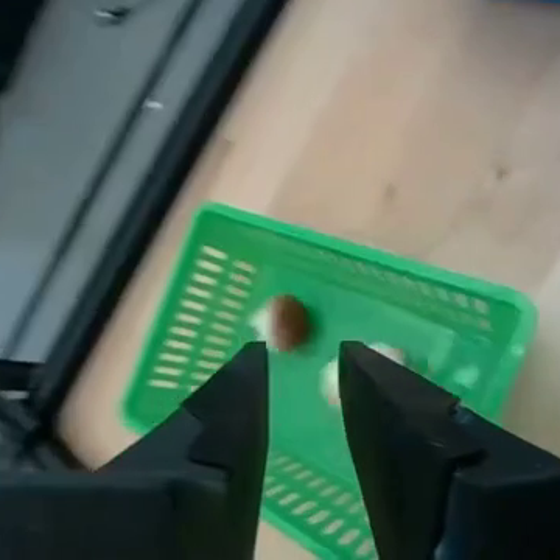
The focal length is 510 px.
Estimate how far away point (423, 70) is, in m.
0.261
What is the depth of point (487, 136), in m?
0.238
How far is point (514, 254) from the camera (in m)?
0.222
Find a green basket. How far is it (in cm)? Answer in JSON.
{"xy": [380, 297], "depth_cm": 24.1}
